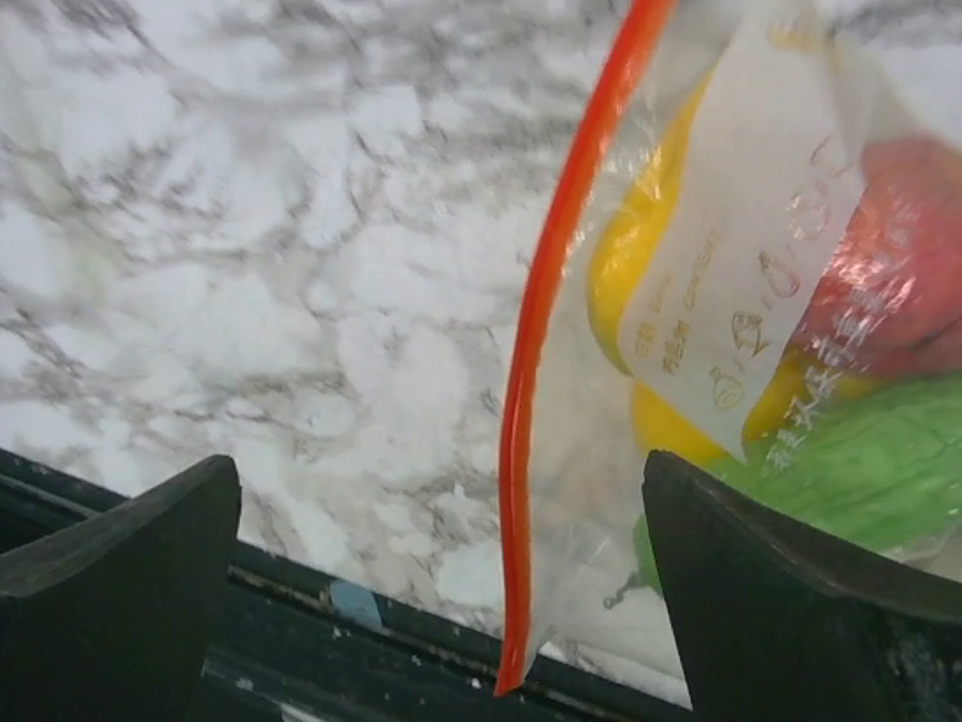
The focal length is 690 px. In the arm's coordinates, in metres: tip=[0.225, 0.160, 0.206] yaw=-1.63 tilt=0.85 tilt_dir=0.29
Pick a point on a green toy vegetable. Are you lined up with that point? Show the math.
Green toy vegetable: pixel (894, 465)
Where the gripper would land if lowered straight down: (541, 418)
Error right in the image ~ 0.100 m
Error up in the image ~ -0.009 m
Image right, in the arm's axes = (cos(yaw), sin(yaw)) = (cos(-1.63), sin(-1.63)) = (-0.059, -0.998)
Image up, in the arm's axes = (-sin(yaw), cos(yaw)) = (0.998, -0.059)
Move = error right * image right + error up * image up = 0.100 * (-0.059, -0.998) + (-0.009) * (0.998, -0.059) = (-0.015, -0.099) m
New position = tip + move = (0.225, 0.160) + (-0.015, -0.099) = (0.210, 0.061) m
Distance to move = sqrt((-0.015)**2 + (-0.099)**2) = 0.100 m
Lined up (within 0.02 m)? 0.100 >= 0.02, so no
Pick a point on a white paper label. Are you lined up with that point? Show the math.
White paper label: pixel (772, 180)
Where the gripper would land if lowered straight down: (541, 418)
Error right in the image ~ 0.067 m
Error up in the image ~ 0.067 m
Image right, in the arm's axes = (cos(yaw), sin(yaw)) = (cos(-1.63), sin(-1.63)) = (-0.059, -0.998)
Image up, in the arm's axes = (-sin(yaw), cos(yaw)) = (0.998, -0.059)
Move = error right * image right + error up * image up = 0.067 * (-0.059, -0.998) + 0.067 * (0.998, -0.059) = (0.063, -0.071) m
New position = tip + move = (0.225, 0.160) + (0.063, -0.071) = (0.288, 0.089) m
Distance to move = sqrt(0.063**2 + (-0.071)**2) = 0.095 m
Lined up (within 0.02 m)? 0.095 >= 0.02, so no
